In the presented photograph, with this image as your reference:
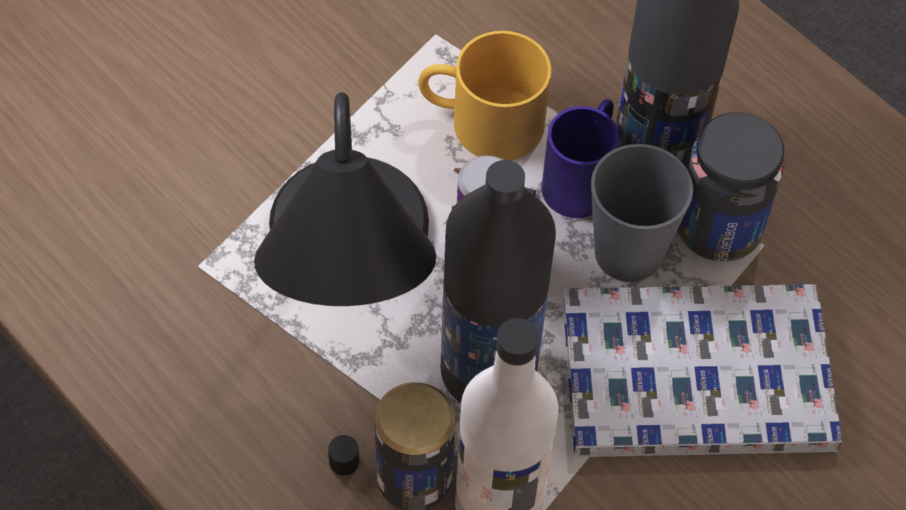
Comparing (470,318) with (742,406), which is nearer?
(470,318)

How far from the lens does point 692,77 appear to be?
1572mm

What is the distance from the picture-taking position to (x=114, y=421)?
158.4 centimetres

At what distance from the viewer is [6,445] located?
238.7 cm

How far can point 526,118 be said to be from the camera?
66.40 inches

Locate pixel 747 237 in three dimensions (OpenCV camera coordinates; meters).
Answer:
(0.271, -0.016, 1.648)

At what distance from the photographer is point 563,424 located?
1.59 m

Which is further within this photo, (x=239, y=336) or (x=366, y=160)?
(x=239, y=336)

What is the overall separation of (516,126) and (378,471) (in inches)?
14.59

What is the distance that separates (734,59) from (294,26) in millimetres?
449

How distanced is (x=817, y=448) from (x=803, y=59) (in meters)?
0.44

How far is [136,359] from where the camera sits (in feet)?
5.30

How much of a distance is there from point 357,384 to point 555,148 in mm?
282

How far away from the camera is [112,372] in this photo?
5.281 ft

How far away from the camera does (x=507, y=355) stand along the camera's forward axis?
129.2 centimetres

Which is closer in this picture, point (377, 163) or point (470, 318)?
point (470, 318)

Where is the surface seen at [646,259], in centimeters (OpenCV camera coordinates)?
(17.6, 0.4, 162.7)
